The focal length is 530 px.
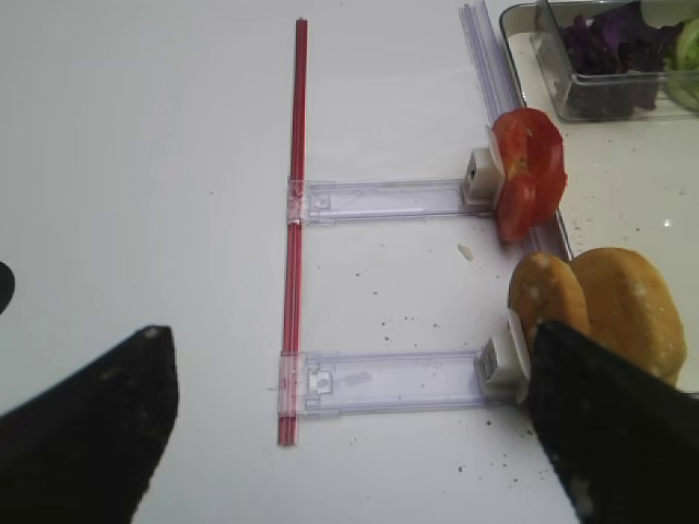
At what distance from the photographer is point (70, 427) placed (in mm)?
76

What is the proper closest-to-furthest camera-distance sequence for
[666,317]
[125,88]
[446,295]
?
[666,317], [446,295], [125,88]

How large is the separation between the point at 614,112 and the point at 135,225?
1.272 ft

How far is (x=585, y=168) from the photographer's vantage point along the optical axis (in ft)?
1.363

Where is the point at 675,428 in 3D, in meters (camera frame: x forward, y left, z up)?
(0.075, -0.045, -0.027)

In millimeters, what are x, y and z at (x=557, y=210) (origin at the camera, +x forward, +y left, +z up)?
(366, -141, 18)

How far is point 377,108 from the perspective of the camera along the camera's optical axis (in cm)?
46.1

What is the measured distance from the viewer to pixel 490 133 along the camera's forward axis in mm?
380

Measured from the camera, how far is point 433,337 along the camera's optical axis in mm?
345

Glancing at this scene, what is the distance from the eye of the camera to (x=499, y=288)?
364 mm

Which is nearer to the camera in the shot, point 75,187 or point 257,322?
point 257,322

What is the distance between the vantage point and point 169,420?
114 mm

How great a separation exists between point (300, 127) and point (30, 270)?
0.229 meters

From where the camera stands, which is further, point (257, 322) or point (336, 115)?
point (336, 115)

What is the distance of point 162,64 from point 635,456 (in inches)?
20.05

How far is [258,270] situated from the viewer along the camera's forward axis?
0.377m

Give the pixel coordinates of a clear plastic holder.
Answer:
(382, 380)

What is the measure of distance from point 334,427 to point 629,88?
0.336 m
